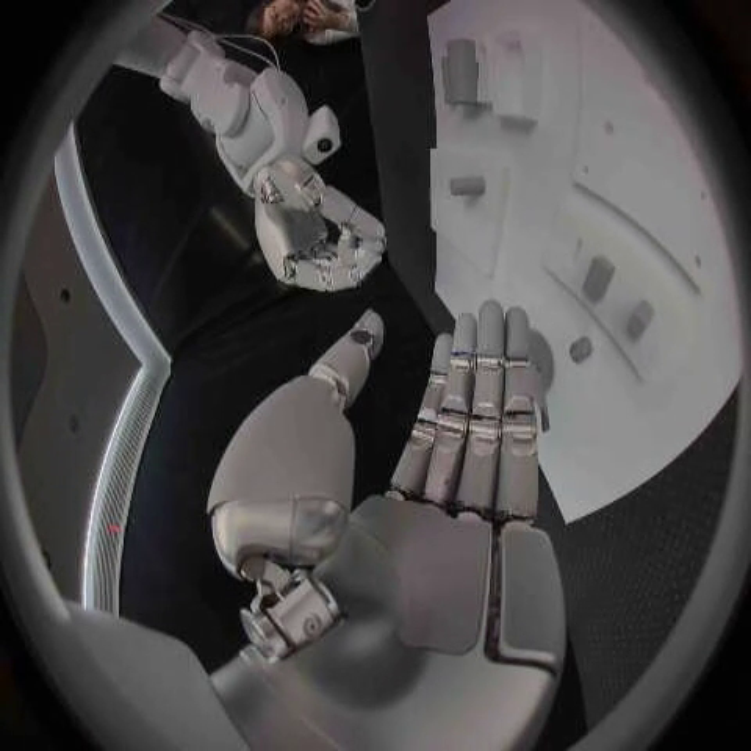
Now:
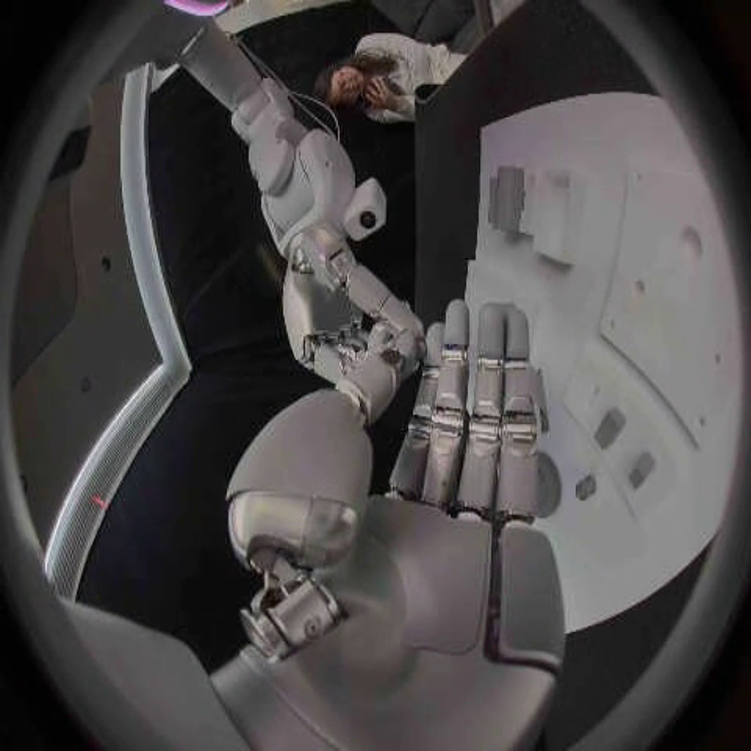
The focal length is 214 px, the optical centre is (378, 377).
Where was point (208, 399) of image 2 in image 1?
[195, 382]
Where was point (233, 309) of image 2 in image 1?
[200, 283]
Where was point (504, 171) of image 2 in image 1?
[454, 47]
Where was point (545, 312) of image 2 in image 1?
[514, 176]
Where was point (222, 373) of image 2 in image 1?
[203, 351]
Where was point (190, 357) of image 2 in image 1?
[167, 350]
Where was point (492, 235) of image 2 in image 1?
[450, 116]
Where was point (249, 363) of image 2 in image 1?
[227, 332]
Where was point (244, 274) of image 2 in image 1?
[204, 243]
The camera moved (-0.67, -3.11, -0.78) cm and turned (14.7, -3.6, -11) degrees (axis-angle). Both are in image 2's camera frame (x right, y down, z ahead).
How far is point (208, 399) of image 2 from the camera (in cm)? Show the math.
In image 1: (195, 382)
Lens distortion: too large to triangulate
Depth by eye ≈ 139.1 cm
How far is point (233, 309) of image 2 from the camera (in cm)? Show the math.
In image 1: (200, 283)
Lens distortion: too large to triangulate
Depth by eye ≈ 140.6 cm
